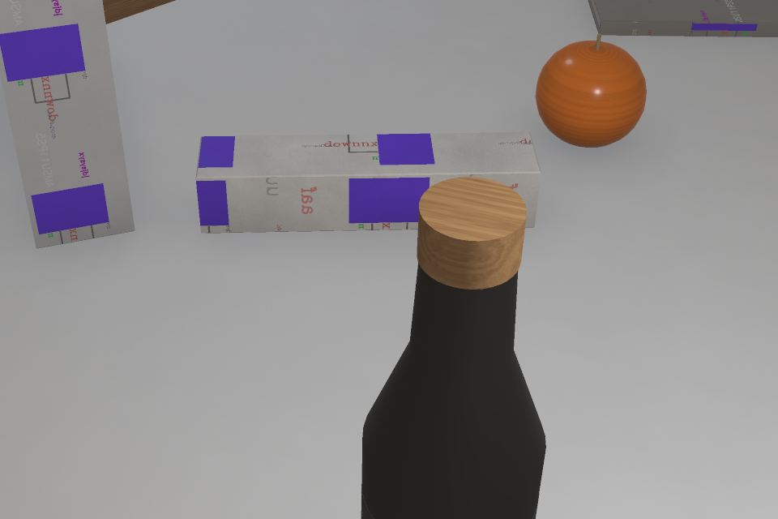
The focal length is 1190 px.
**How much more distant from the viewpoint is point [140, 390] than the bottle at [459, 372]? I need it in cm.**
Around 24.6 centimetres

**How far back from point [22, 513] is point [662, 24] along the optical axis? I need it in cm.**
Around 35.6 centimetres

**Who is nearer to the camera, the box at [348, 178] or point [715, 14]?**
The box at [348, 178]

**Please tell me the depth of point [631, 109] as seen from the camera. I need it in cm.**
Around 74.1 centimetres

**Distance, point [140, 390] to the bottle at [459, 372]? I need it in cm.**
Around 28.7 centimetres

